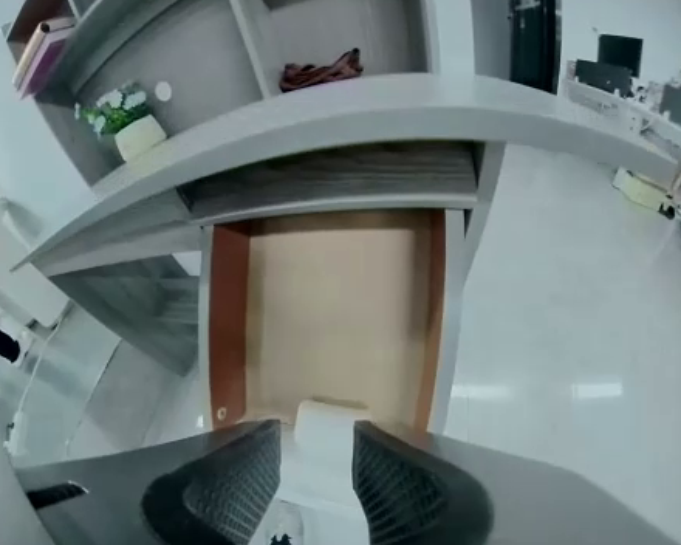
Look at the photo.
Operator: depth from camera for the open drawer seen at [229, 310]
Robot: About 20.2 centimetres.
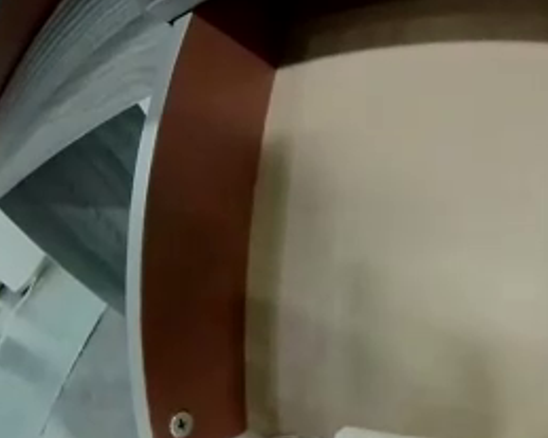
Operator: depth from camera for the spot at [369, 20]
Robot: About 14.4 centimetres.
